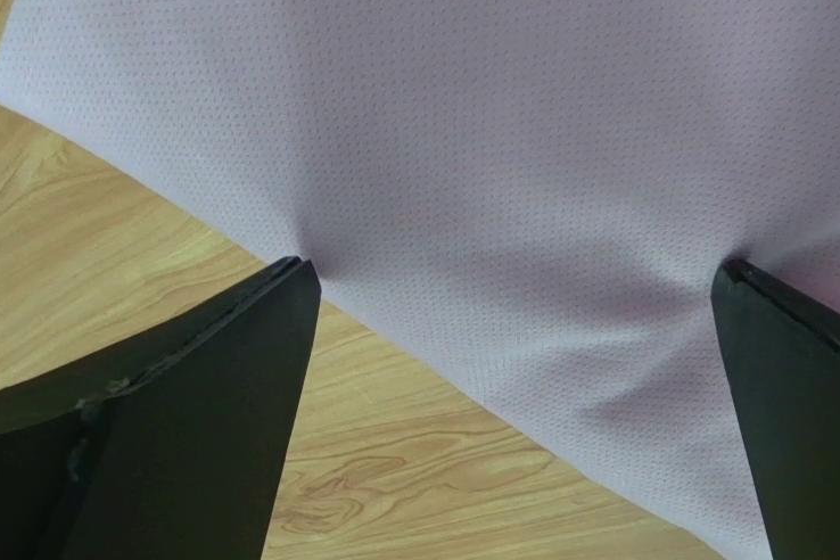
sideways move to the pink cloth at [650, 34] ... 2.5 cm right.
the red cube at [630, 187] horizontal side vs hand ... Not in view.
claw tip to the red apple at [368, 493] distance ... Not in frame.
